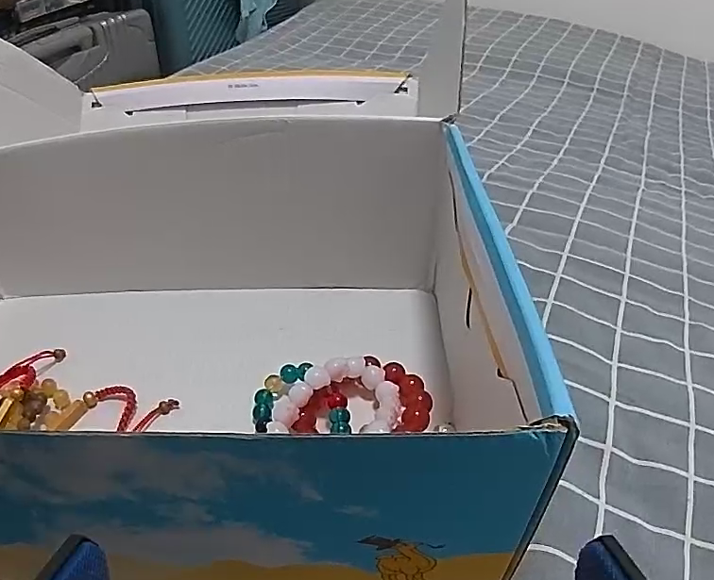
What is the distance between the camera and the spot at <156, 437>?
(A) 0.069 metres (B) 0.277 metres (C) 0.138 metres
C
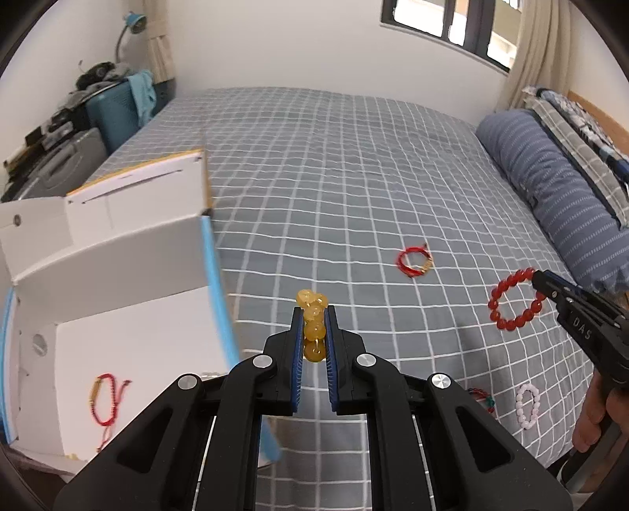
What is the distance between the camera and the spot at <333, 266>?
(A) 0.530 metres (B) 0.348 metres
B
